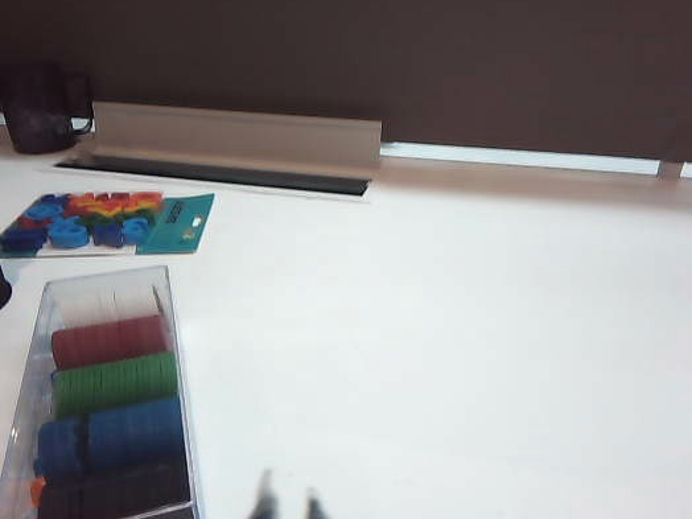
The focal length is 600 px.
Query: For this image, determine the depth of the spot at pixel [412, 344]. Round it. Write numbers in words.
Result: Fifteen inches.
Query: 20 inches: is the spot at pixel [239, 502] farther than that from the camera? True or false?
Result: False.
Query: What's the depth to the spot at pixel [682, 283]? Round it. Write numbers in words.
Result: Eighteen inches.
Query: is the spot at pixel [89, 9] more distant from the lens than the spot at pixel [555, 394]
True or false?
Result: True.
